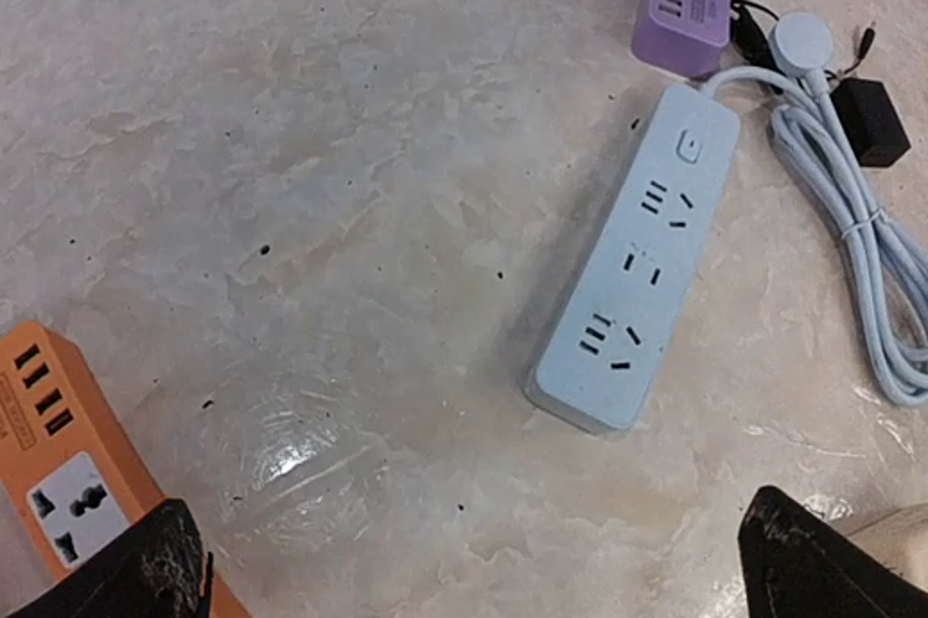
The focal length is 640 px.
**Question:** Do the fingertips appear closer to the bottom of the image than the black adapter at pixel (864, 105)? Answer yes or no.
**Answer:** yes

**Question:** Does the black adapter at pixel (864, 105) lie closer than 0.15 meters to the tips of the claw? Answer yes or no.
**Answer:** no

